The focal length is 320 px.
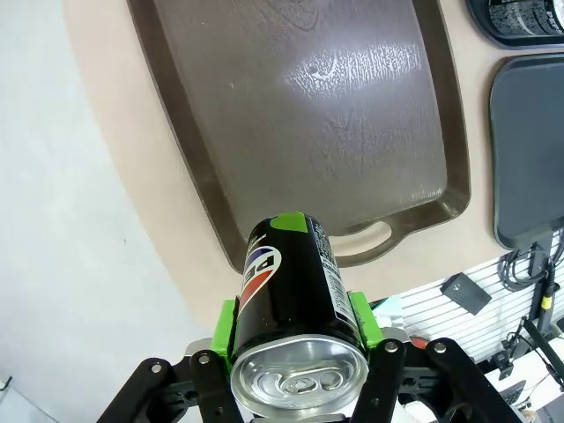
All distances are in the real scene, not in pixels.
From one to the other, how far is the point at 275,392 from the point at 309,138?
10.11 inches

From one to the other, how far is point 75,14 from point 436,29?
0.378 metres

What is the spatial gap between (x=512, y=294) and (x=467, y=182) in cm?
53.9

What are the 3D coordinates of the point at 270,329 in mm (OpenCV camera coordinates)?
(-4, 38, 101)

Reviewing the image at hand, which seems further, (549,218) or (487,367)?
(487,367)

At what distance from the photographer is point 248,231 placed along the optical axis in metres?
0.358

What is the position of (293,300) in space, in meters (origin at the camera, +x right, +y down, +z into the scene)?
(0.004, 0.031, 0.112)

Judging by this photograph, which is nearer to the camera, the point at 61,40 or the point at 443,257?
the point at 61,40

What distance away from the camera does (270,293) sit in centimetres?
12.1

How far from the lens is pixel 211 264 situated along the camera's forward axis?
380 millimetres

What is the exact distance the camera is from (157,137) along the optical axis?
12.26 inches

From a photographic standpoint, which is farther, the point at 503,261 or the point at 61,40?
the point at 503,261

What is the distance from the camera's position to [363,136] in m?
0.314

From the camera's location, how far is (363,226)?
0.358 m

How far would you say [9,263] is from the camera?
0.924 m

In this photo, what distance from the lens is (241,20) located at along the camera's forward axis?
26.2 cm

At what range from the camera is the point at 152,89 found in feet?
0.949

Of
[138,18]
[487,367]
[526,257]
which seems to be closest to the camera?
[138,18]

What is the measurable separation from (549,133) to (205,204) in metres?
0.446

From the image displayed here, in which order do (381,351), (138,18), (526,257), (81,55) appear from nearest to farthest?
(381,351), (138,18), (81,55), (526,257)

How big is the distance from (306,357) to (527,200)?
16.68 inches

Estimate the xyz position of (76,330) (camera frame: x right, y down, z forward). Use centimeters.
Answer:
(-86.5, 48.4, 108.6)

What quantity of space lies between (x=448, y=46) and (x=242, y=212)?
0.278m
